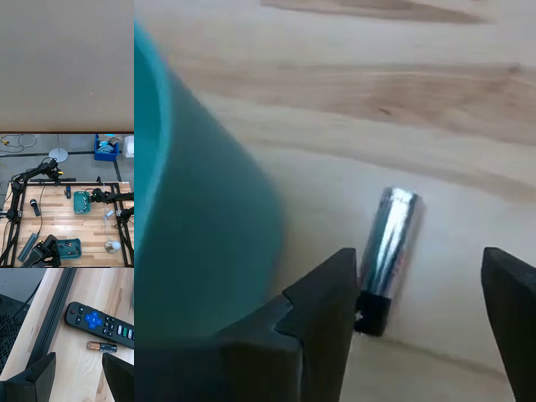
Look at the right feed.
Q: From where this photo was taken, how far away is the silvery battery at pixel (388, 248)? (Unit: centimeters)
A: 12.7
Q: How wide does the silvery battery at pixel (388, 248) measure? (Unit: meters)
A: 0.015
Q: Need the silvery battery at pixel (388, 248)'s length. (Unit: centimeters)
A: 5.2
